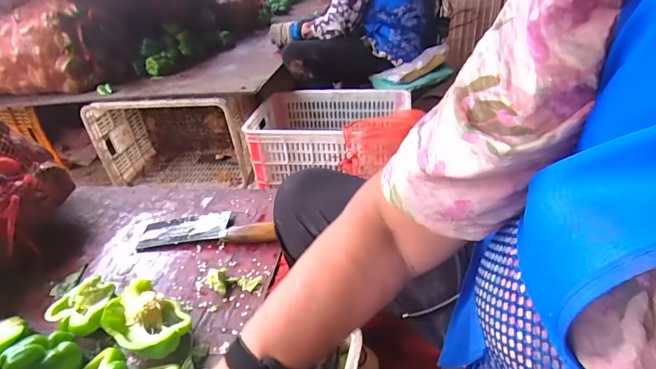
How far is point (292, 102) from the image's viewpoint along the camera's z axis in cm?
143.2

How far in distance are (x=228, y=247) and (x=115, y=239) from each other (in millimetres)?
218

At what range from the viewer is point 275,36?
1731 mm

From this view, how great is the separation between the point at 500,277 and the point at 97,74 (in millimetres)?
1507

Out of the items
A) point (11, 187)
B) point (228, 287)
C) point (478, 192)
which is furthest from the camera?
point (11, 187)

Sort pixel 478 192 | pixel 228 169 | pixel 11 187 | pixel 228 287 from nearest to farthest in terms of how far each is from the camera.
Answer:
pixel 478 192, pixel 228 287, pixel 11 187, pixel 228 169

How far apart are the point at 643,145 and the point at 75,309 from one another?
0.59 metres

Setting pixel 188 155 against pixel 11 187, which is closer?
pixel 11 187

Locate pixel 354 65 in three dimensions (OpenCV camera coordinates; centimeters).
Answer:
(10.3, -47.1, 151.2)

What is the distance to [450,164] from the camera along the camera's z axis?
239mm

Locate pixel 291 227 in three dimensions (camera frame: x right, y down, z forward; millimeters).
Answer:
(-51, 61, 538)

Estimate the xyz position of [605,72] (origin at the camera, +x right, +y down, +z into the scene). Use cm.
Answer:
(13.3, -5.4, 18.4)

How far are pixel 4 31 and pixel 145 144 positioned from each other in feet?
1.84

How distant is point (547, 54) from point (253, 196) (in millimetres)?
611

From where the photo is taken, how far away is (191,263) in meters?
0.60

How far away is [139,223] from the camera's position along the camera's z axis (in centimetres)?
69.2

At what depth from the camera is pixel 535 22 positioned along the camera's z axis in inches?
7.41

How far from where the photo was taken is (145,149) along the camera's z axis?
159.1cm

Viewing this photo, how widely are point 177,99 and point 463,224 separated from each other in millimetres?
1158

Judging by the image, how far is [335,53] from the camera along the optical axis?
1.49 metres

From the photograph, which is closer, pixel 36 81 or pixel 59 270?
pixel 59 270

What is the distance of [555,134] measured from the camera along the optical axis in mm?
202

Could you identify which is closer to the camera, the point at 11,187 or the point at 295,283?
the point at 295,283
